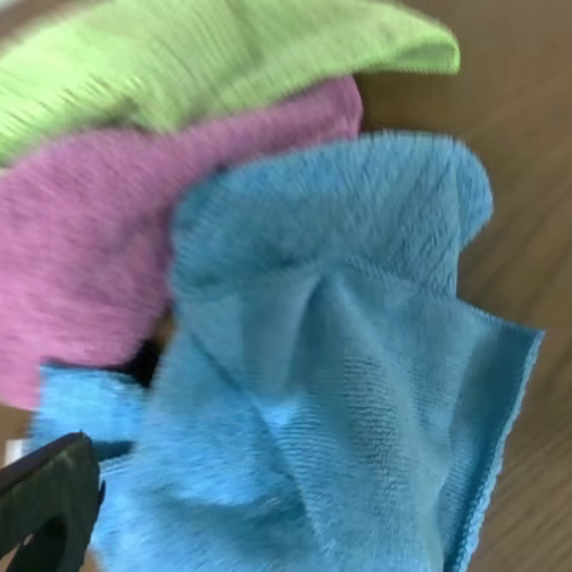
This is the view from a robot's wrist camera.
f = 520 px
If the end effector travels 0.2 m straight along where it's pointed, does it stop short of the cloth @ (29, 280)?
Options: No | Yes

No

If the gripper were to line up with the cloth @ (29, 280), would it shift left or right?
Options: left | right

left

